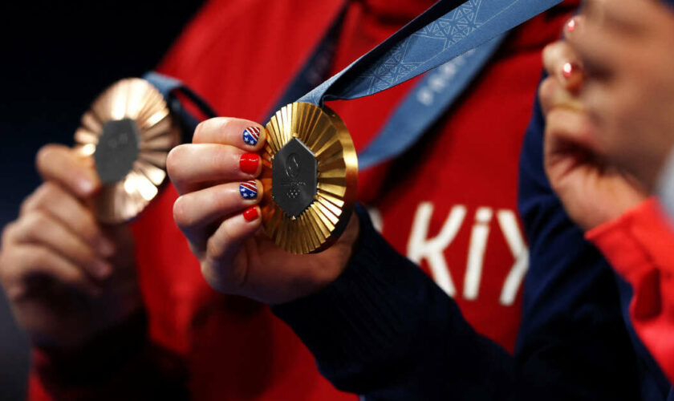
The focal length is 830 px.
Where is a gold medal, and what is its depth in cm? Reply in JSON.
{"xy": [307, 177], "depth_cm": 47.1}
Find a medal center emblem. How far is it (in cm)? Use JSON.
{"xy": [294, 177], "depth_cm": 47.5}
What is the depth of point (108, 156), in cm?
64.6
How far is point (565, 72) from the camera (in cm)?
58.7
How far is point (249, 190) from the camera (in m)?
0.49
